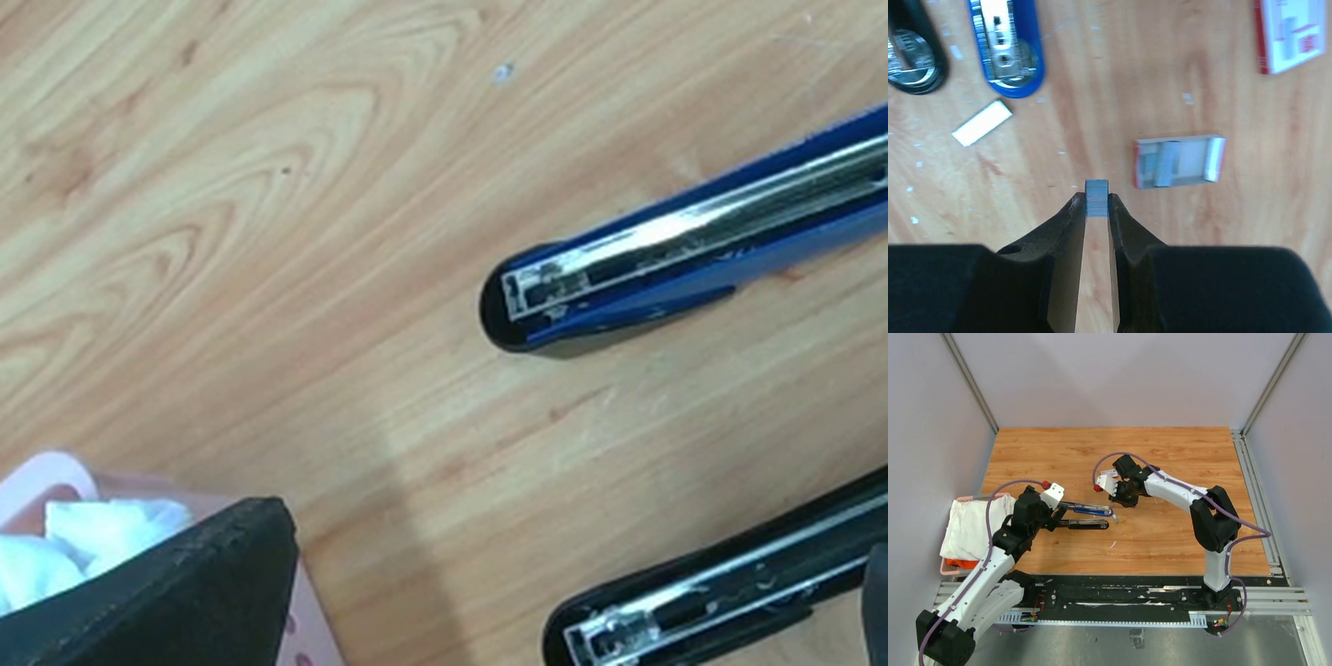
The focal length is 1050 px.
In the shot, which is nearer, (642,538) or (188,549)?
(188,549)

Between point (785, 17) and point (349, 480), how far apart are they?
0.190m

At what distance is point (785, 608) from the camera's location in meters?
0.237

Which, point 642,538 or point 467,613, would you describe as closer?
point 642,538

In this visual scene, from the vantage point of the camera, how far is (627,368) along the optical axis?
0.293 meters

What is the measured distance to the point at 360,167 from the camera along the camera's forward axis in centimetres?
35.6

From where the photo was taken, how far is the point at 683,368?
284 millimetres

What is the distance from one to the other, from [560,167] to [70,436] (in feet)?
0.723

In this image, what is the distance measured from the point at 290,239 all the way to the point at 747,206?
170 mm

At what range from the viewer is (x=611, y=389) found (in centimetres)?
29.5

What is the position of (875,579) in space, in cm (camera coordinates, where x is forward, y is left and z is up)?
(13.6, -6.0, -3.4)

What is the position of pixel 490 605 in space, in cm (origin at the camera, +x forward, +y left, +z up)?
(30.5, -1.4, -8.1)

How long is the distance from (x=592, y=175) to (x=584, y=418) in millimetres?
71

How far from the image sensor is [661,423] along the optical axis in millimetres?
285

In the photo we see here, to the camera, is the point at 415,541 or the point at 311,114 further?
the point at 311,114

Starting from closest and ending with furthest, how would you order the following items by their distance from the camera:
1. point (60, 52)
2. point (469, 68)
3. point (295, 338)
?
point (469, 68)
point (295, 338)
point (60, 52)

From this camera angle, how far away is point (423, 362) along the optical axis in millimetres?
331

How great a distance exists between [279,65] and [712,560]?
0.234 m

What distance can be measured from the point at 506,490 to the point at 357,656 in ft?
0.245

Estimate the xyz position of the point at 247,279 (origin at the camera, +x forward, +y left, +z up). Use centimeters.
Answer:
(37.5, 6.7, 1.8)

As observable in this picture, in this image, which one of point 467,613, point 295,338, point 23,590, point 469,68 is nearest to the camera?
point 23,590

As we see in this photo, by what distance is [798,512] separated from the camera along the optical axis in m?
0.239

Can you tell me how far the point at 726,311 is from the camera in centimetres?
27.9
